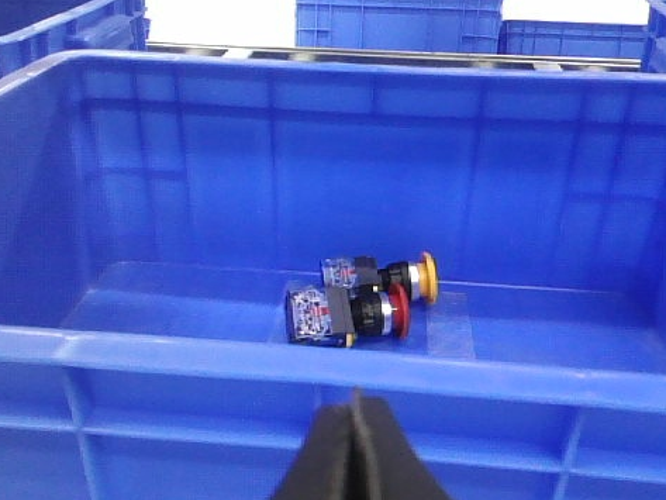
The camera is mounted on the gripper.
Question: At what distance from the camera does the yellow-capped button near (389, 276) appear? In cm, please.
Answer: Around 47.3 cm

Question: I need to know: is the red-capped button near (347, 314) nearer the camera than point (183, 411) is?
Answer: No

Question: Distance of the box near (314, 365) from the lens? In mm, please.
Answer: Around 184 mm

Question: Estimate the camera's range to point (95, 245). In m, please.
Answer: Around 0.510 m

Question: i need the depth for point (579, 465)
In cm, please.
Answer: Around 18.9 cm

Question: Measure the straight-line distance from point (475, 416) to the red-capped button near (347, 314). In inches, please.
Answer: Around 10.0 in

